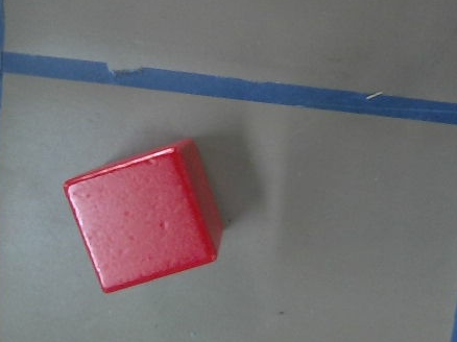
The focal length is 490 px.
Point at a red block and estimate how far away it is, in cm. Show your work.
Location: (145, 213)
Edge pixels: (127, 158), (166, 274)
Span in pixels = sqrt((166 - 127)**2 + (274 - 158)**2) = 122 px
Physical span ~ 4.9 cm
Distance from the camera = focal length * physical span / span in pixels = 490 * 4.9 / 122 = 19.7 cm
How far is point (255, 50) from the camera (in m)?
0.225
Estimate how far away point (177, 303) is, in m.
0.247
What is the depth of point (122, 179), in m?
0.189
